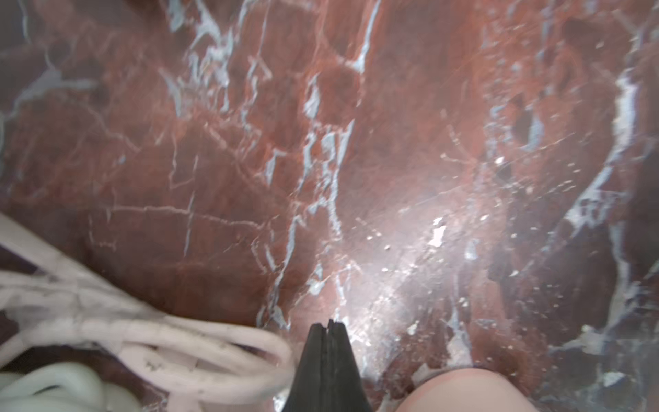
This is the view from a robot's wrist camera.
(1) Tell me the distance between the camera and the point at (105, 101). Answer in a sentence.
Solution: The depth at the point at (105, 101) is 98 millimeters.
(2) Tell me the distance between the camera and the point at (387, 244). Answer in a sentence.
Solution: The depth at the point at (387, 244) is 122 millimeters.
(3) Tell me the distance between the camera and the point at (329, 216). Answer in a sentence.
Solution: The depth at the point at (329, 216) is 116 millimeters.
